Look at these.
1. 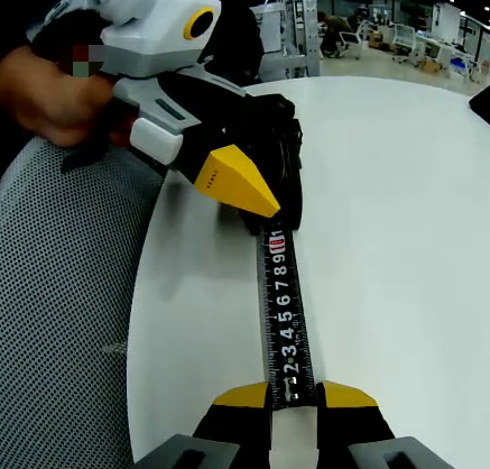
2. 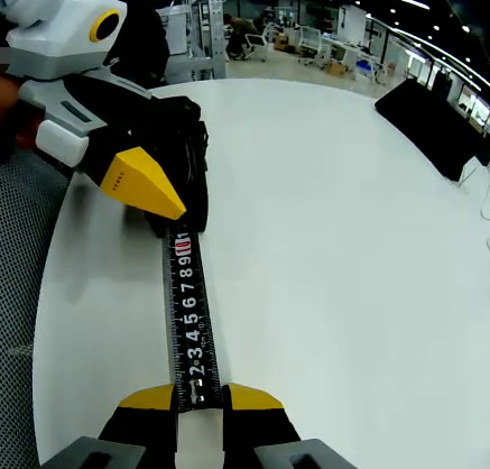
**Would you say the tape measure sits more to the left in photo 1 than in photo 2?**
no

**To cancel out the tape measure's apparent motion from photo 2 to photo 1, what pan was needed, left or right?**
right

